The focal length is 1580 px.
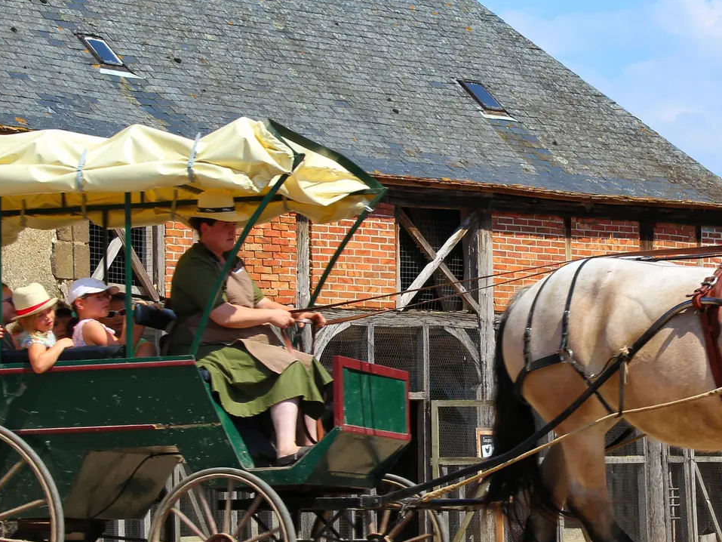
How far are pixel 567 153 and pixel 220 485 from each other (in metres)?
11.2

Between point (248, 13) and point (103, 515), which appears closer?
point (103, 515)

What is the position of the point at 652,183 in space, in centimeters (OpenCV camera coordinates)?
(329, -100, 1760)

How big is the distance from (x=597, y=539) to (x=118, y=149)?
3048mm

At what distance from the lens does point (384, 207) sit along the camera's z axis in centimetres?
1596

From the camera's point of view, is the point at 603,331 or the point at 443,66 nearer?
the point at 603,331

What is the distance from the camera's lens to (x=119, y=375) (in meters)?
7.40

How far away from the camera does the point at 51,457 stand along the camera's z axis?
764cm

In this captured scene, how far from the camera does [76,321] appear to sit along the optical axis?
8.45m

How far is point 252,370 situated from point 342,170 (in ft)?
3.92

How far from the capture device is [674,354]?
752cm

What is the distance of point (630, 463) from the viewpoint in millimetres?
16599

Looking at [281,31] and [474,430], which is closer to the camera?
[474,430]

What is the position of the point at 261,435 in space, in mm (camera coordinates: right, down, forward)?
(-485, 803, 7755)

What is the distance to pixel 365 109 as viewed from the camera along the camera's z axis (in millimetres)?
17357

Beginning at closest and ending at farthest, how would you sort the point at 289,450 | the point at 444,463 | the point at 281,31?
1. the point at 289,450
2. the point at 444,463
3. the point at 281,31

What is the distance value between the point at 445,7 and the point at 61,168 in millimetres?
14043

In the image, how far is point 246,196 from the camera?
817 cm

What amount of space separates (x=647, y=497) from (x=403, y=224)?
3.91 meters

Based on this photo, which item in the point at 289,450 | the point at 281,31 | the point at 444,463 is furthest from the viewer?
the point at 281,31

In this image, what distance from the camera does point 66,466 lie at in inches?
300

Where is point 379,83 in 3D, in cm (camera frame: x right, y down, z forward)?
(21, -215, 1818)

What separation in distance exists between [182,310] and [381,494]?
59.3 inches
